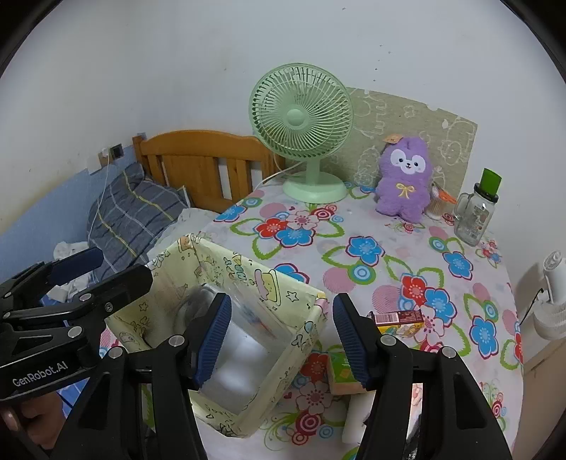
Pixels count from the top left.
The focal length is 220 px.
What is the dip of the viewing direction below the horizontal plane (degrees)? 37°.
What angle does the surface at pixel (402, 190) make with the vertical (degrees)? 29°.
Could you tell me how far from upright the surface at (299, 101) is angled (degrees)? 15°.
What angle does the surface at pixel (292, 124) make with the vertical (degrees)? 9°.
